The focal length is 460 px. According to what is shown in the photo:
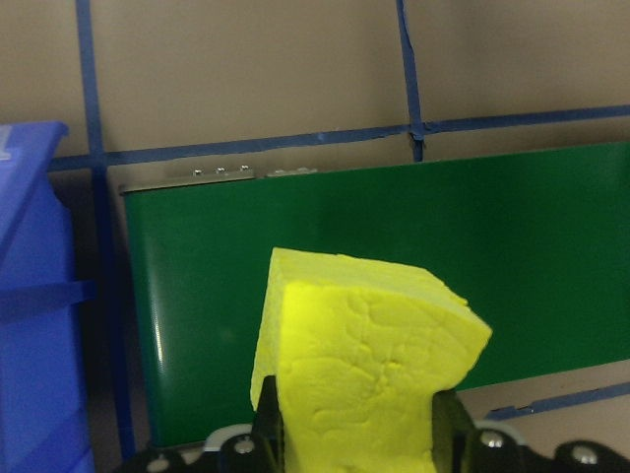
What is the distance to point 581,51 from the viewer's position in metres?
0.382

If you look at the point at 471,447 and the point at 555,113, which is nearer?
the point at 471,447

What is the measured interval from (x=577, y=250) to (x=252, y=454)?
0.894 ft

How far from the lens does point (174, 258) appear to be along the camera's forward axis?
0.877ft

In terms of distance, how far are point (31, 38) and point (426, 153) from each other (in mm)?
306

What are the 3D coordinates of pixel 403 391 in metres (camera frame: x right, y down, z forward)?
(0.025, 0.046, 0.136)

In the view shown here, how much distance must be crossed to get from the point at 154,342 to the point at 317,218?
4.75 inches

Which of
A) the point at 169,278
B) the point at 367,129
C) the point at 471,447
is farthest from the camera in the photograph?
the point at 367,129

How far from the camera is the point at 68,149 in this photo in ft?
1.082

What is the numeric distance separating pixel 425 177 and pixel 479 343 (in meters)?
0.169

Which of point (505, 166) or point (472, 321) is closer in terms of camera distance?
point (472, 321)

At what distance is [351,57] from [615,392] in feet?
1.137

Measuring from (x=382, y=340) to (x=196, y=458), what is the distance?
0.195ft

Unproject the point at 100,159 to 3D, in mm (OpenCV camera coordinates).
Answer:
(-159, -57, 332)

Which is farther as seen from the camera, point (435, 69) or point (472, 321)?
point (435, 69)

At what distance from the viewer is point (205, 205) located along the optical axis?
0.270m

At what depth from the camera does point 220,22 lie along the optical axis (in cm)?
34.6

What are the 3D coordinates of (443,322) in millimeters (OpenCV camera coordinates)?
(37, 25, 134)

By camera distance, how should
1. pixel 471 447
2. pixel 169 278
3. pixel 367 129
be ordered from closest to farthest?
pixel 471 447 → pixel 169 278 → pixel 367 129

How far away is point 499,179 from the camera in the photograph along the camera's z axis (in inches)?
11.60

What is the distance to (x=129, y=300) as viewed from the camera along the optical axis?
0.329 meters

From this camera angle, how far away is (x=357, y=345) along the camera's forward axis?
0.443 ft

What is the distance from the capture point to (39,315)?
0.252m
